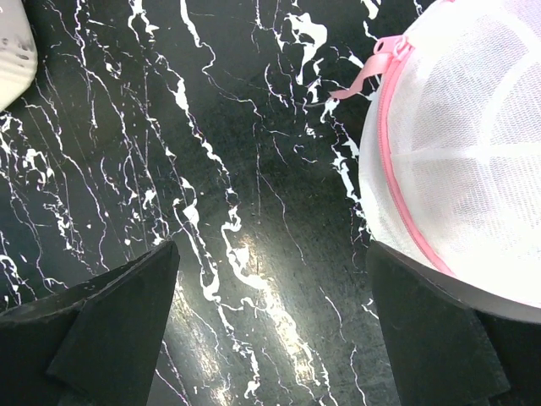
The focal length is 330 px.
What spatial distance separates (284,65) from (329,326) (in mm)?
229

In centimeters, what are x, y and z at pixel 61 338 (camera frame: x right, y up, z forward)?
(-4.5, -2.8, 6.9)

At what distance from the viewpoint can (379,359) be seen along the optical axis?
285 millimetres

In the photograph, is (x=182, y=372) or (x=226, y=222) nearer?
(x=226, y=222)

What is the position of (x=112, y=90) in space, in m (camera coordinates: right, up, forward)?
(-0.159, 0.114, 0.323)

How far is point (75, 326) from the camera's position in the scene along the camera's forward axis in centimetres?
7.3

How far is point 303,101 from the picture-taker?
278 millimetres

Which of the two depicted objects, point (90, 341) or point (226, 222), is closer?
point (90, 341)

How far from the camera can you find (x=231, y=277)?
0.312 m

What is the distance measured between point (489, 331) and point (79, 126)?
0.380m

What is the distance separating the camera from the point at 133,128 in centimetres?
32.1

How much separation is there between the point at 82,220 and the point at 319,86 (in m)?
0.277

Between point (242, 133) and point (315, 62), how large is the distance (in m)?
0.086

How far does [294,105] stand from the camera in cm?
28.0

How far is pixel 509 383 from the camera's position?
6.2 centimetres

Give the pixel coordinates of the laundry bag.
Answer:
[461,161]

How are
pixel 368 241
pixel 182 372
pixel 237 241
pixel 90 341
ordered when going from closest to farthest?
1. pixel 90 341
2. pixel 368 241
3. pixel 237 241
4. pixel 182 372

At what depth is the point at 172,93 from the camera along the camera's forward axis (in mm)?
307
